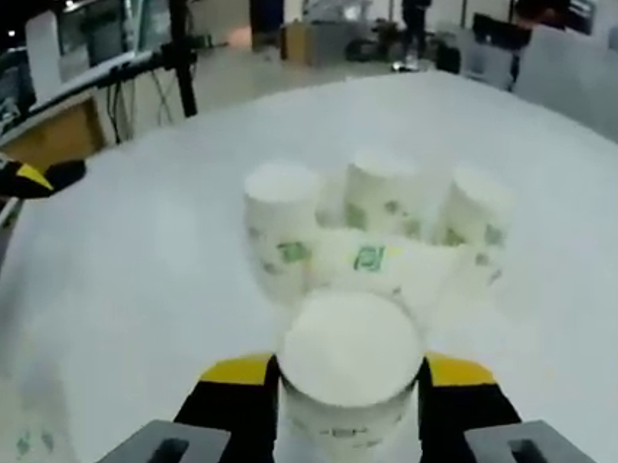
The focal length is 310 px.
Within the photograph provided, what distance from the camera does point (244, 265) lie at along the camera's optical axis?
0.835ft

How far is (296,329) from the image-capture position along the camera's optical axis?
0.106 metres

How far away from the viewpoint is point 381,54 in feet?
14.424

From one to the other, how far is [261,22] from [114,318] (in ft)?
19.022

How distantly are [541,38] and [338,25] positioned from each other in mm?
4350

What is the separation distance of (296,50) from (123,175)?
4.776m

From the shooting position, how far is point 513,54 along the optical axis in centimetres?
264.8

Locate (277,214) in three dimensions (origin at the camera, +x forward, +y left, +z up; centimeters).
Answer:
(18.4, 1.9, 1.0)

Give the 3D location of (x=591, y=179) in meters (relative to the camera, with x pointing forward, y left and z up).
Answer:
(0.342, -0.455, 0.082)

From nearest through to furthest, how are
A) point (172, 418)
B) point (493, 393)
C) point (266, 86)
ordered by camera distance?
point (493, 393) → point (172, 418) → point (266, 86)

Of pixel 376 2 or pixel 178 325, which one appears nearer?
pixel 178 325

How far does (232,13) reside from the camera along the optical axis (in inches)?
172.62

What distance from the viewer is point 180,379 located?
6.93 inches

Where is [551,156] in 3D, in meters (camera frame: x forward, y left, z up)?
(0.403, -0.416, 0.129)

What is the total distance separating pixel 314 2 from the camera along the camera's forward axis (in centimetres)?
438.1

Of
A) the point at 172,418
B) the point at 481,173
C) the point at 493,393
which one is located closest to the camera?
the point at 493,393

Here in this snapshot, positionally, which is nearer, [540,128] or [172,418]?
[172,418]

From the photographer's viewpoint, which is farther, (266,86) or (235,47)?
(235,47)

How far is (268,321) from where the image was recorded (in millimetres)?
211

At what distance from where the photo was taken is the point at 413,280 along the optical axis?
0.155m

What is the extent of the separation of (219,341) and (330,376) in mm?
132

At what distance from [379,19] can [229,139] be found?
5.270 metres

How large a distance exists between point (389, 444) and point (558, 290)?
19.5 cm
